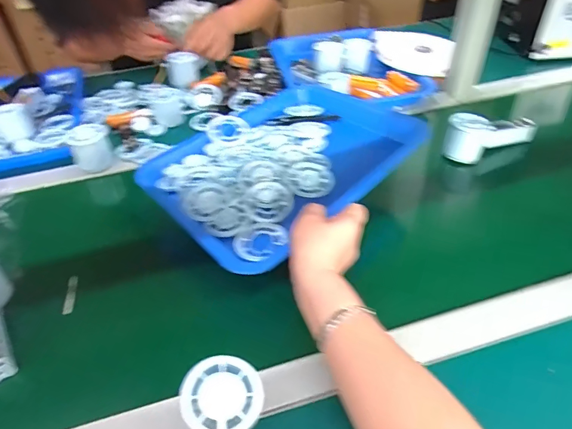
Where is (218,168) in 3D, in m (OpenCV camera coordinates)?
(-0.094, -0.063, 0.587)

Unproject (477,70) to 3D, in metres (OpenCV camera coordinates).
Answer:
(0.339, -0.254, 0.750)

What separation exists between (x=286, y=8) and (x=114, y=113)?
1.961 m

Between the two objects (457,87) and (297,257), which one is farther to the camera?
(457,87)

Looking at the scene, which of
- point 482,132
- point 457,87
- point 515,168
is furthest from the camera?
point 457,87

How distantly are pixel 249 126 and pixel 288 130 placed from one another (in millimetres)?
61

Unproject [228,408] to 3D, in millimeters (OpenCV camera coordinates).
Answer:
(-41, 140, 308)

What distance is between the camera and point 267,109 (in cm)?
68.2

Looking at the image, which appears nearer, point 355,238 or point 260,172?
point 355,238

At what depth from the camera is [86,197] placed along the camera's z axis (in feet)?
2.384

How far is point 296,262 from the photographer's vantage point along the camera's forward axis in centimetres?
42.7

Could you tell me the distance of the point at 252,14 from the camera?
0.970m

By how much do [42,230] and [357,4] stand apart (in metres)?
2.289

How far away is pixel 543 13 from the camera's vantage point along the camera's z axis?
83.5 centimetres

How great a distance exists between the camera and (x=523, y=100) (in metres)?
0.960

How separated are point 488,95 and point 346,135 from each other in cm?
37.3

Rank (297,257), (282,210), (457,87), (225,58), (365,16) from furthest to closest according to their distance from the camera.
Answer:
(365,16) → (225,58) → (457,87) → (282,210) → (297,257)

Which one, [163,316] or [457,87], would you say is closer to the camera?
[163,316]

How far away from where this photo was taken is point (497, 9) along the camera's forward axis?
2.252ft

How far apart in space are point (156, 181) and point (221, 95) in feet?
1.072

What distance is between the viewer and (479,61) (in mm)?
739

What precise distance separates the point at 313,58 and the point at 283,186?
0.432 m

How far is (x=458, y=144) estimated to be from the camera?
64.6 centimetres
